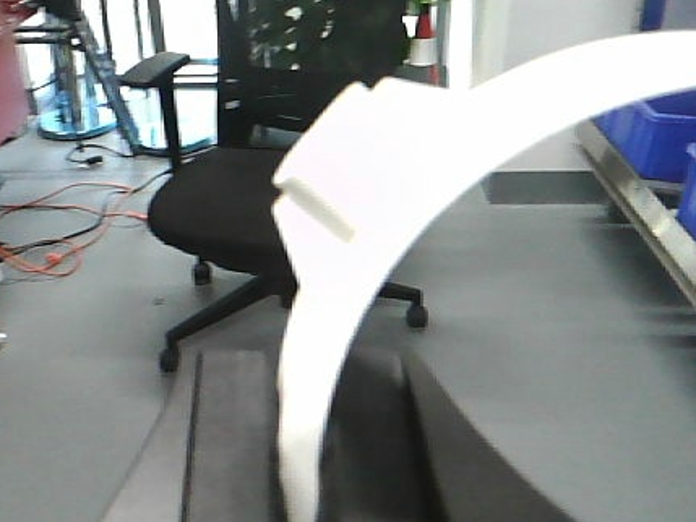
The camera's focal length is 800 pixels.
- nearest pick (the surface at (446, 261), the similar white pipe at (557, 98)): similar white pipe at (557, 98)
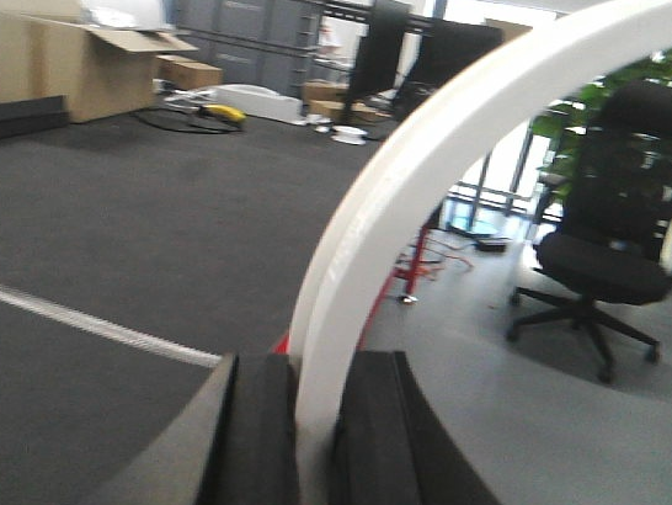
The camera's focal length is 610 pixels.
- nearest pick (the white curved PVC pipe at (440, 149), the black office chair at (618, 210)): white curved PVC pipe
